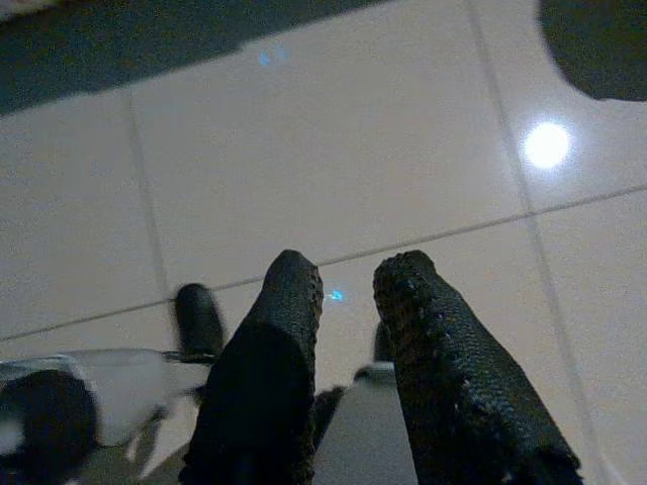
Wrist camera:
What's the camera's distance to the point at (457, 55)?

63.6 centimeters.

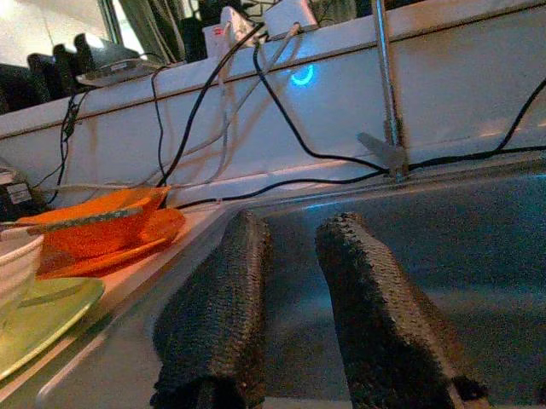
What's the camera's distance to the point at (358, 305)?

6.9 centimeters.

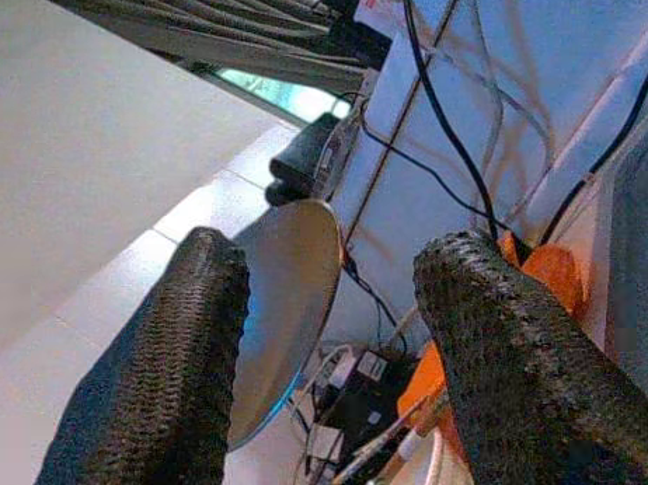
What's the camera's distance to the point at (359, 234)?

71.5 centimeters.

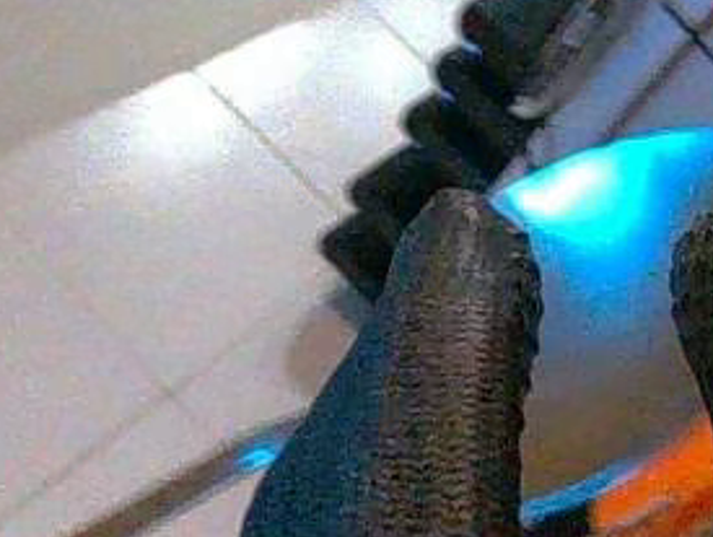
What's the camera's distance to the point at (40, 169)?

97.6 centimeters.

